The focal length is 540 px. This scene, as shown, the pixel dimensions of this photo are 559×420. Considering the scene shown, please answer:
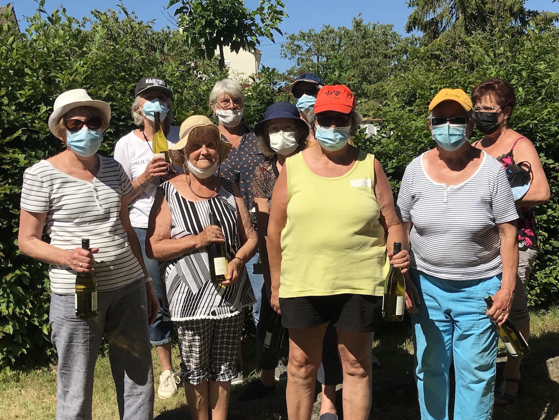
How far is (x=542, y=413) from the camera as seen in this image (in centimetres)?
414

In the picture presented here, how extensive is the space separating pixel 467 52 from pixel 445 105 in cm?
451

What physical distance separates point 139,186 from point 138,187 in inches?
0.6

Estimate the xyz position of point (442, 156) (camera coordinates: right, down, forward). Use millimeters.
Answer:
(1020, -333, 3366)

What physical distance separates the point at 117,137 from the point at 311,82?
1954 millimetres

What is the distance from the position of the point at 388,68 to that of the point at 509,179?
155 ft

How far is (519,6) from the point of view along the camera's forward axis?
27251 millimetres

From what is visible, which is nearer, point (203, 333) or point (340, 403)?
point (203, 333)

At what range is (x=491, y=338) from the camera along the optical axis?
329 centimetres

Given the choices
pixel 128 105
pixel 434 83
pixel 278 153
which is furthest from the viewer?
pixel 434 83

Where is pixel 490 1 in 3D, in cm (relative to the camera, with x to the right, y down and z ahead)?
(1073, -1058, 2739)

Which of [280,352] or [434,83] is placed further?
[434,83]

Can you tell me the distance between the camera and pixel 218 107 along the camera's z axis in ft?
14.5

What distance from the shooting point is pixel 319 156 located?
10.6 feet

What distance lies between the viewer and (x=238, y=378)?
4.77 metres

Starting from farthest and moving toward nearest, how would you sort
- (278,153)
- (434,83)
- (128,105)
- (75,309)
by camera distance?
(434,83)
(128,105)
(278,153)
(75,309)

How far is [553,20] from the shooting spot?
1096 inches

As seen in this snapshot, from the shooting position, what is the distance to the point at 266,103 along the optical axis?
5.99 meters

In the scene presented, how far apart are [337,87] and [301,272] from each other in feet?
3.60

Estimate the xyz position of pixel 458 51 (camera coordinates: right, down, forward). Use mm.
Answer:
(6409, -5656, 19289)

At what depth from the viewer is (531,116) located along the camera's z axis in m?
5.72

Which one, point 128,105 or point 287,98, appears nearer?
point 128,105

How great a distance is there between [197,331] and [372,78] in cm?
4945
